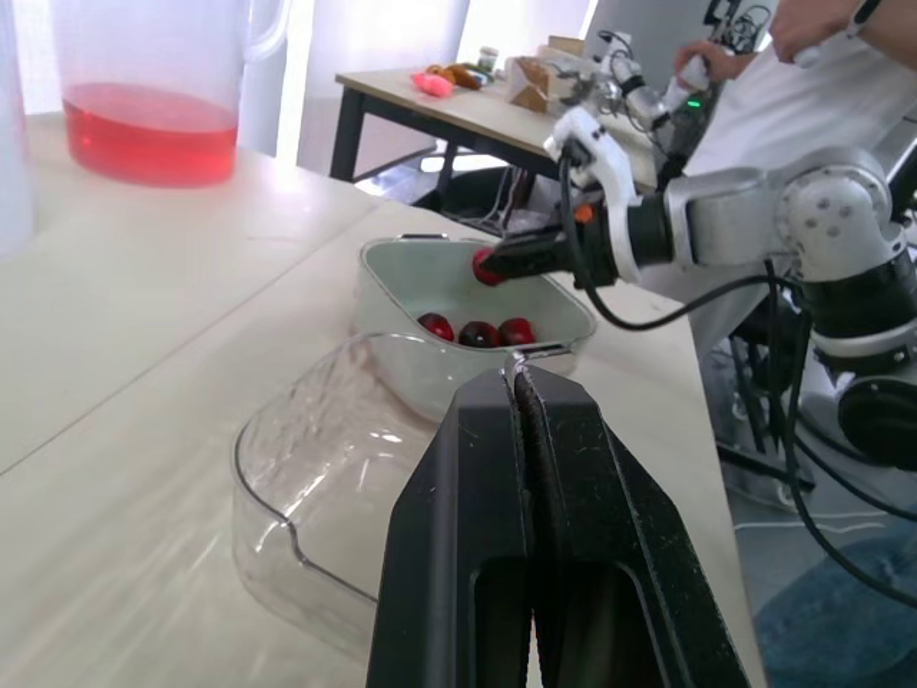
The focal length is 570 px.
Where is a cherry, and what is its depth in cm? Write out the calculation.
Location: (437, 318)
Opposite edges: (421, 316), (453, 333)
Size in the image = sqrt((453 - 421)^2 + (333 - 316)^2) = 36 px
Actual size: about 2.5 cm
Depth = focal length * actual size / size in the image = 570 * 2.5 / 36 = 39.6 cm
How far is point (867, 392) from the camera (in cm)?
32.5
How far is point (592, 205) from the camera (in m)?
0.37
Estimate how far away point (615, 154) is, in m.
0.36
